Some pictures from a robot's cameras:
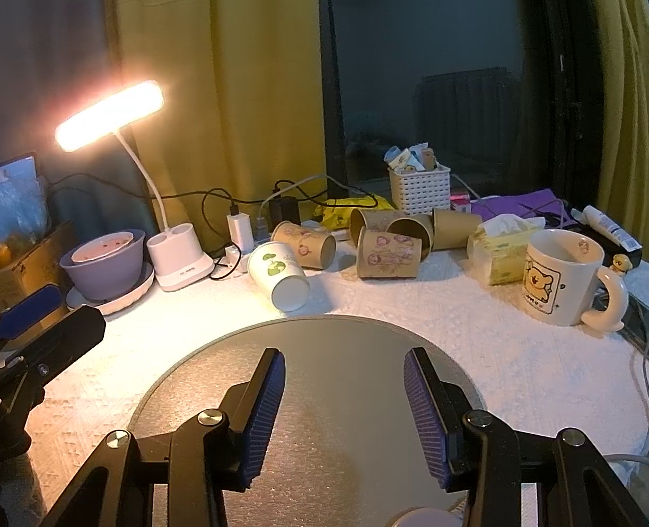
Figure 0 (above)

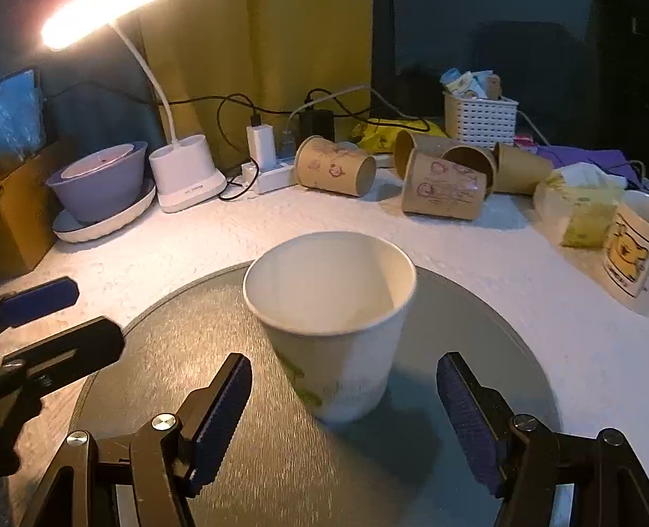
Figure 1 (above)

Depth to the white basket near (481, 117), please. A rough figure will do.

Approx. 16 inches

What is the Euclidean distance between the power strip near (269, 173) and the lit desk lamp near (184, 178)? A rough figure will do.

Approx. 5 inches

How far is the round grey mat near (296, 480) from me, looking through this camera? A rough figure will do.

Approx. 5 inches

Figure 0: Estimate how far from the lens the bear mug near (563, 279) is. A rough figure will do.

Approx. 11 inches

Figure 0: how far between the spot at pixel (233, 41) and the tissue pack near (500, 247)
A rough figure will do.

Approx. 20 inches

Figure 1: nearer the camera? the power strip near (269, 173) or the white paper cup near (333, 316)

The white paper cup

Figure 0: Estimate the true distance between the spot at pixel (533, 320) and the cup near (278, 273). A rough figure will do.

Approx. 12 inches

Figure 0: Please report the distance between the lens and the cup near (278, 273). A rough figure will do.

Approx. 15 inches

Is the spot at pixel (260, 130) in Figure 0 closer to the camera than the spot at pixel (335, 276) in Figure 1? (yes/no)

No

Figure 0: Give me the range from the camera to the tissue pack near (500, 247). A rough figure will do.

Approx. 15 inches

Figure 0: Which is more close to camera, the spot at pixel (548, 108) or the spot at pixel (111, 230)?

The spot at pixel (111, 230)

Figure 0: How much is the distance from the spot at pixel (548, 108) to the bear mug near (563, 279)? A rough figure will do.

Approx. 37 inches

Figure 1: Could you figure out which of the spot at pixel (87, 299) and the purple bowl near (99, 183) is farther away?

The purple bowl near (99, 183)

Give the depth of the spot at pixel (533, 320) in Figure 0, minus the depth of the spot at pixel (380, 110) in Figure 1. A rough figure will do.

-7 inches

